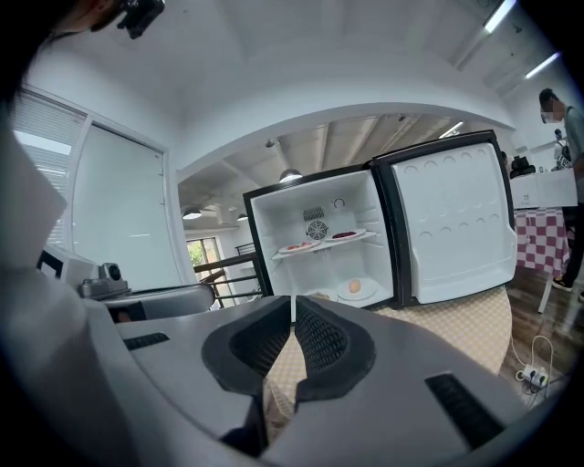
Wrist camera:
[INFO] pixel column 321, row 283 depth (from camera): 59.5cm
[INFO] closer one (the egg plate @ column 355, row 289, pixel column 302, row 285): the egg plate @ column 355, row 289
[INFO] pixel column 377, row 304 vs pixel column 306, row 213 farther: pixel column 306, row 213
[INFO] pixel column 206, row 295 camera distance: 10.9cm
